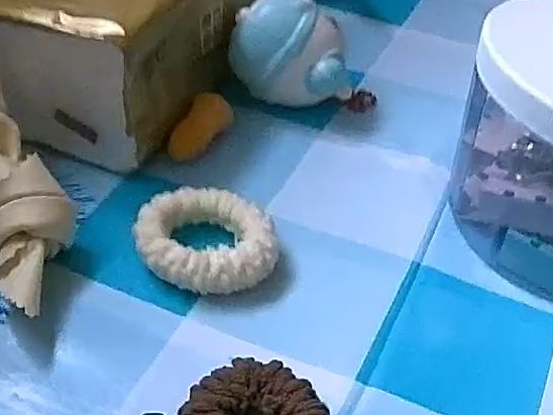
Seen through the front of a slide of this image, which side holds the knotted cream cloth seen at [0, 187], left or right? left
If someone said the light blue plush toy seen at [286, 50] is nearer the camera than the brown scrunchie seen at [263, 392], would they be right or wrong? wrong
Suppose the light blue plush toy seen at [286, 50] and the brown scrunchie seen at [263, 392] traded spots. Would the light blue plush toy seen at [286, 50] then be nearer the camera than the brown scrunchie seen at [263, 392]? yes
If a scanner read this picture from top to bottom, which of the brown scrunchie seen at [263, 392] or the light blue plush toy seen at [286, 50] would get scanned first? the light blue plush toy
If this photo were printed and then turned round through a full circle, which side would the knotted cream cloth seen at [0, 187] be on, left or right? left
